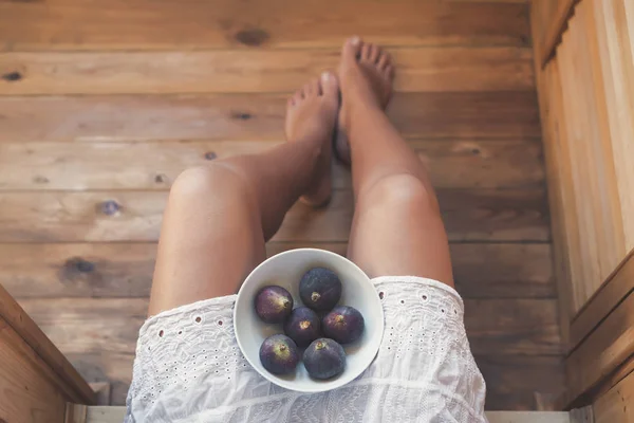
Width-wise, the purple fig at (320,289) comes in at 48mm.
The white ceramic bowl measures 161mm across.
